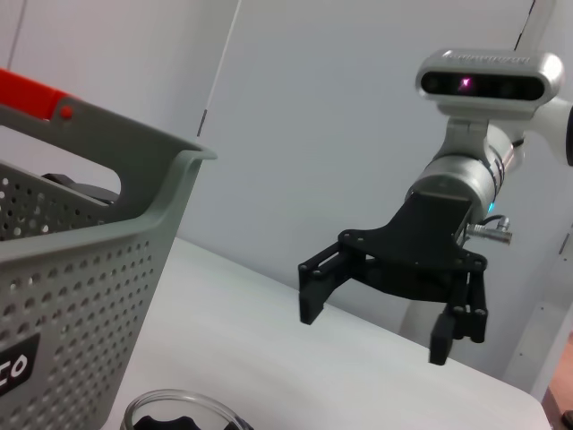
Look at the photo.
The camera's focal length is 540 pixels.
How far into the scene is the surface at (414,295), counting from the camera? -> 13.4 inches
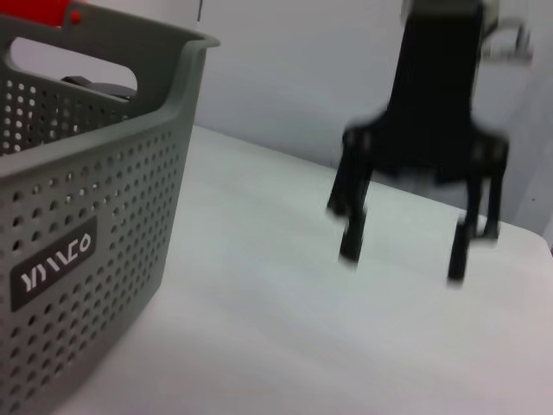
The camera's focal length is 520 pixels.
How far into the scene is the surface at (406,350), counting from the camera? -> 16.2 inches
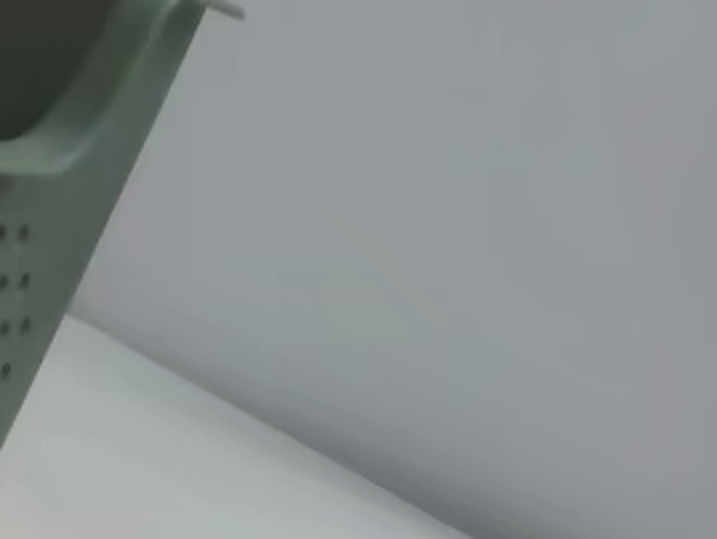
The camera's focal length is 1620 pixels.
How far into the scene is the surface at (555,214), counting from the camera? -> 32.3 inches
